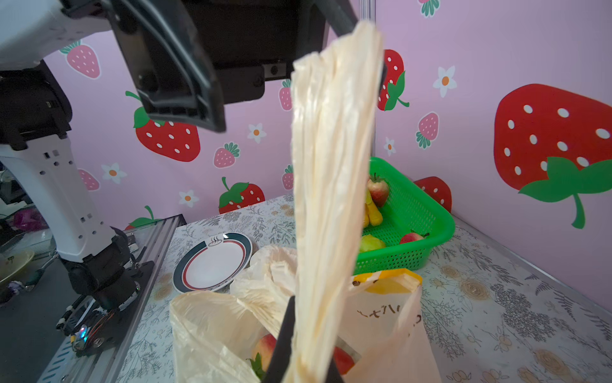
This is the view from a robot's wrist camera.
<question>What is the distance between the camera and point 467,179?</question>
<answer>~50.2 cm</answer>
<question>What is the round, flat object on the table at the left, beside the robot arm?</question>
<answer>It is a white plate with a dark patterned rim.</answer>
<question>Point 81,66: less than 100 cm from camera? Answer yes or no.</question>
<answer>yes</answer>
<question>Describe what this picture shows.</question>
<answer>A gripper is holding up part of a thin cream plastic bag on a floral-covered table, with a plate, a green basket of fruit and another robot arm nearby, in front of pink walls decorated with strawberries.</answer>
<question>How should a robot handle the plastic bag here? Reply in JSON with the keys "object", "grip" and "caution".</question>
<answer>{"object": "plastic bag", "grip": "pinch the gathered plastic firmly and lift slowly", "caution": "the thin plastic can stretch or tear, and the contents could spill out"}</answer>
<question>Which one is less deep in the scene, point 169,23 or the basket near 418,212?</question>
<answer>point 169,23</answer>
